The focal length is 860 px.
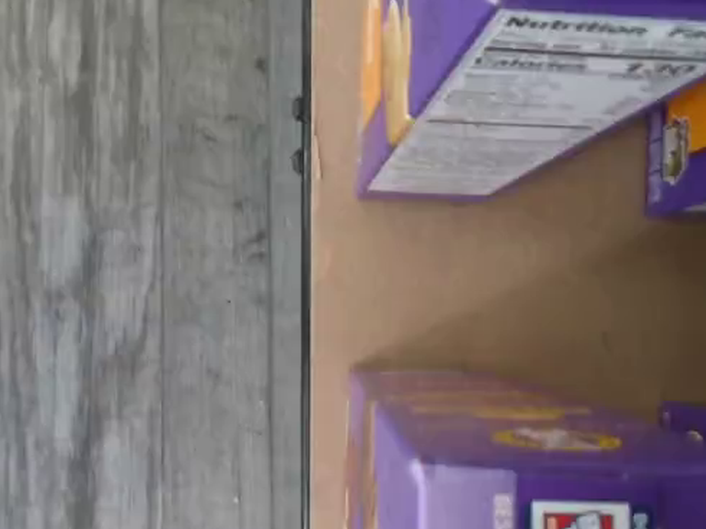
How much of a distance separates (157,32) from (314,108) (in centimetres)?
10.5

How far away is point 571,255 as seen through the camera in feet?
1.050

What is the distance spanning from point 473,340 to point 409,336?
23 mm

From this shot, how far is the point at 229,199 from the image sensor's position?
0.382 metres

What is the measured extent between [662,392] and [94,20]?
278 millimetres

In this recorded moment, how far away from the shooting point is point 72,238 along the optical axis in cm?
37.4

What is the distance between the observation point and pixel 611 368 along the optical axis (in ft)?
1.045

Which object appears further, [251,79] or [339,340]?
[251,79]

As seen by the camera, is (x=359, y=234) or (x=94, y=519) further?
(x=94, y=519)

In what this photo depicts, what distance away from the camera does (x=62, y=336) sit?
0.371 metres

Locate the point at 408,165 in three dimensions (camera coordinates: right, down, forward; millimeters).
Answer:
(15, -28, 244)

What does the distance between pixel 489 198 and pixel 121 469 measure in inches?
7.69

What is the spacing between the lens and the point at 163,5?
0.383m

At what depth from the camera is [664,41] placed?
5.25 inches

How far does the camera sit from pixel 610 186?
1.056 feet

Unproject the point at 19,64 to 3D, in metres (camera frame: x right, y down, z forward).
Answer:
(-0.144, -0.086, 0.376)

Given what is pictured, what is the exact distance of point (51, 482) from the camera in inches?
14.45

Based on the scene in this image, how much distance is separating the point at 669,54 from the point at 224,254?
26.5 centimetres

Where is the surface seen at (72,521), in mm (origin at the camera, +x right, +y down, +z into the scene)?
(-120, 110, 367)

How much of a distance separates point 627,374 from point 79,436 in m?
0.226
